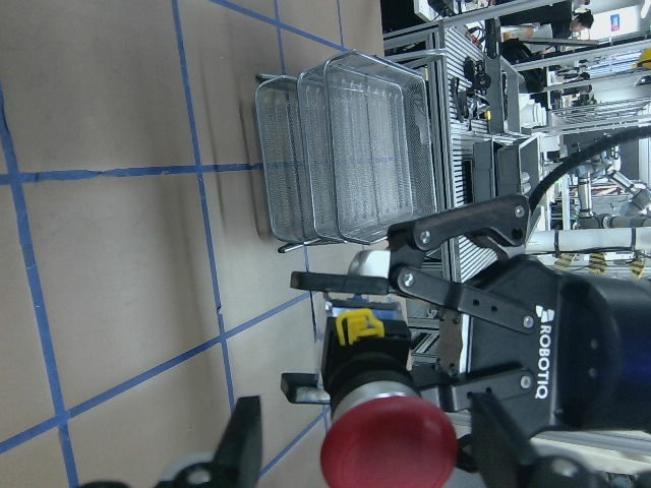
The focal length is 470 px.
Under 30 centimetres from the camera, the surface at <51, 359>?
No
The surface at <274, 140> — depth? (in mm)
759 millimetres
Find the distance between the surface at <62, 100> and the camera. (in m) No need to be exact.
0.48 metres
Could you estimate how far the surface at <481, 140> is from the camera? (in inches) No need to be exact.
82 inches
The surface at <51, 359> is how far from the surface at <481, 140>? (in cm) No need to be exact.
195 centimetres
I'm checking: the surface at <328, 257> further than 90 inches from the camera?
No
